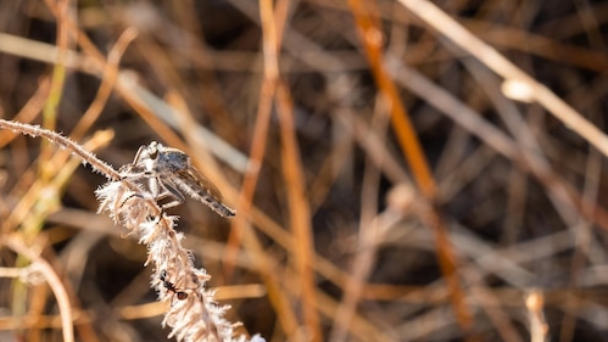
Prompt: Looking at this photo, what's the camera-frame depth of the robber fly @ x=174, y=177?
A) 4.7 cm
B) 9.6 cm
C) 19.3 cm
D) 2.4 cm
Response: C

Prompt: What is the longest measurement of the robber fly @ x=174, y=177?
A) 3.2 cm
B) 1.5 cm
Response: B

